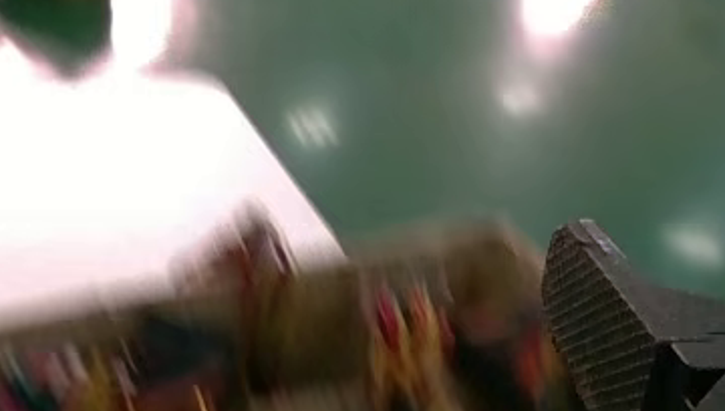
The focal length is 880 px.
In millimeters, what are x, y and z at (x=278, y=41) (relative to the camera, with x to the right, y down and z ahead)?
(-264, -505, 2698)

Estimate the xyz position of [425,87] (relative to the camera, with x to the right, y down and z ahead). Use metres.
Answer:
(0.168, -0.336, 2.575)

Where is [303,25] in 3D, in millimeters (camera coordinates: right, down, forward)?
(-198, -576, 2816)

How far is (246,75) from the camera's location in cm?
248.7

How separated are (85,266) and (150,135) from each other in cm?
26.2

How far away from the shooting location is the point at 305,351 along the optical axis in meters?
0.481

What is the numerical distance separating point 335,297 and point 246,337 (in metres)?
0.057

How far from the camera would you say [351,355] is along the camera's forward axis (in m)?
0.491

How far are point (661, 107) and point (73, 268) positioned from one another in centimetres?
220.9

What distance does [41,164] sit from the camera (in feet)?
2.976

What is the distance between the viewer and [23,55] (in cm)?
240.3

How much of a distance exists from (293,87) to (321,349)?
6.650 feet

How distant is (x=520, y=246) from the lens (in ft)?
1.687

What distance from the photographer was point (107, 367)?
15.07 inches

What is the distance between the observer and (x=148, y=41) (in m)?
2.591

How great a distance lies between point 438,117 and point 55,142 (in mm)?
1585

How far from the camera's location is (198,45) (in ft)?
8.569

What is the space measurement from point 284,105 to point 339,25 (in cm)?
58.7
